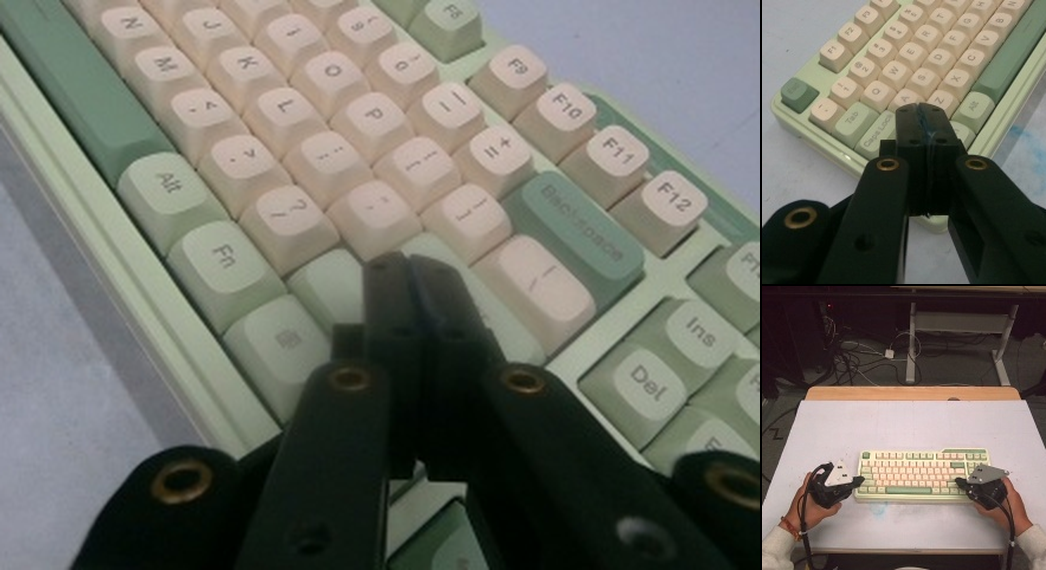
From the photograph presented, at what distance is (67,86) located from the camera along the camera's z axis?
12.4cm

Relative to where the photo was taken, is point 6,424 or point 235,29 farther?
point 235,29

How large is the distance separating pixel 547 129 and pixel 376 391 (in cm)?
10.6

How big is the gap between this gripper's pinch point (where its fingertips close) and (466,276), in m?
0.018

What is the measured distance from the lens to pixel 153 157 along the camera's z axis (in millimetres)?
118

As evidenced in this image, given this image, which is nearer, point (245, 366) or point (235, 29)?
point (245, 366)

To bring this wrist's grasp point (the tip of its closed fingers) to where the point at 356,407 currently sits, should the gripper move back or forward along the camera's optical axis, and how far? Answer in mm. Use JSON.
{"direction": "back", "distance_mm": 47}

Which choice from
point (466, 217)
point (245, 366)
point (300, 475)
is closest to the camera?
point (300, 475)

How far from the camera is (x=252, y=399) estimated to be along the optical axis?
0.102 meters

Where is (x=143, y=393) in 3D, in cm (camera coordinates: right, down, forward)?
(-5.5, 2.5, 11.8)

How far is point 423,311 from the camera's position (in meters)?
0.083

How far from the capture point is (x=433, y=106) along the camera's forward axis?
0.461ft

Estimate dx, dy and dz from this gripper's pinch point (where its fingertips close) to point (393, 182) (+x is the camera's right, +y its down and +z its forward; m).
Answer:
(-0.002, -0.033, 0.019)

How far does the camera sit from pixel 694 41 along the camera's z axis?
263 millimetres

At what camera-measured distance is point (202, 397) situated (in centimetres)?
10.2

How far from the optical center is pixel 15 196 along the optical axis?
0.136 meters

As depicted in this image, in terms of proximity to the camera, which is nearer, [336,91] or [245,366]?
[245,366]

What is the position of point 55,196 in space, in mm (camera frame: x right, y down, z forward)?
(-77, -21, 119)

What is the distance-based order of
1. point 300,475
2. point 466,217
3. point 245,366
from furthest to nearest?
1. point 466,217
2. point 245,366
3. point 300,475

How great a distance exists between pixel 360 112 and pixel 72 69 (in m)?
0.074

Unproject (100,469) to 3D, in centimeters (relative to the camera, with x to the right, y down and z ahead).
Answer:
(-6.0, 4.0, 10.9)

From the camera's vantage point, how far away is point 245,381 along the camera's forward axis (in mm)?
105

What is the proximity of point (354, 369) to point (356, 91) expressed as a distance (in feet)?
0.313

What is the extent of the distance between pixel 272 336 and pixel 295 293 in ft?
0.045

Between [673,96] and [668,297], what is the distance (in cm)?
14.7

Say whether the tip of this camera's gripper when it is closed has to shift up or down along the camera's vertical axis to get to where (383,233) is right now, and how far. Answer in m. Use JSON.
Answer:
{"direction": "up", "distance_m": 0.018}

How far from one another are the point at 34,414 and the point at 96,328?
0.023 metres
